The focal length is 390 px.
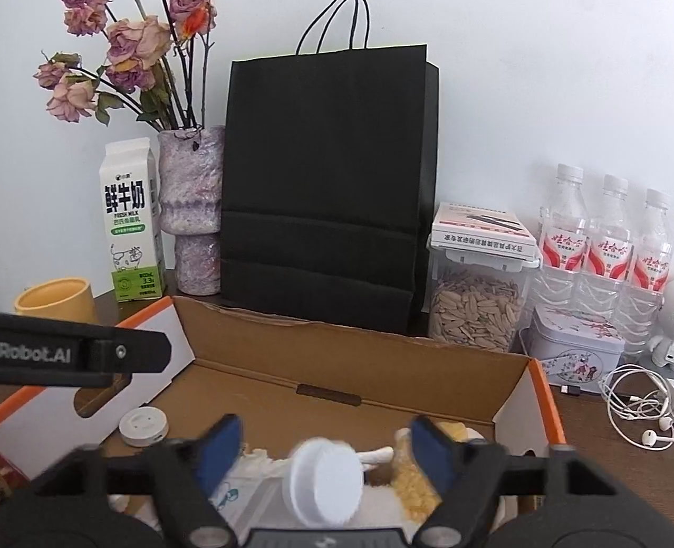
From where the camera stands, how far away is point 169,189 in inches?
19.46

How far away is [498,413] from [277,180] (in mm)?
343

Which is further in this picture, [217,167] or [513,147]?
[217,167]

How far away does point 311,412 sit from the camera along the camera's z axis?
1.010 ft

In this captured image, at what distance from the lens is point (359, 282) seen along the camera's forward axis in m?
0.44

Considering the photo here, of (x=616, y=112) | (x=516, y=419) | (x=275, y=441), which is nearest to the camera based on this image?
(x=516, y=419)

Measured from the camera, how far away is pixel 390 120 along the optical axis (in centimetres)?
37.9

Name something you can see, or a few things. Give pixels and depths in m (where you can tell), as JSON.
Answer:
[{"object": "white round disc", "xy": [143, 425], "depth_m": 0.261}, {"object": "round cap", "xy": [325, 481]}, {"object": "tin", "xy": [575, 349], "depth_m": 0.344}, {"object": "seed jar", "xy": [477, 302], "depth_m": 0.388}]

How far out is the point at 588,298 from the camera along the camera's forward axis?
40.0cm

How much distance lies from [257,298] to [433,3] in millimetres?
464

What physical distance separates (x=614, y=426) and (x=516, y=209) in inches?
11.21

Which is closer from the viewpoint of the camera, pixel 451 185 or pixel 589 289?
pixel 589 289

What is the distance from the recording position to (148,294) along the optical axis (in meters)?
0.53

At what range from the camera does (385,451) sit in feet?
0.66

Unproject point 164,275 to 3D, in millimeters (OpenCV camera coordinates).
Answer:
(-264, -4, 565)

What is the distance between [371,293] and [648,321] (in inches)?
14.17

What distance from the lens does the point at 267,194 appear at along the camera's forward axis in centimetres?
46.4

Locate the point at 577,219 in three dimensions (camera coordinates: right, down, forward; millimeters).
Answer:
(281, -73, 398)
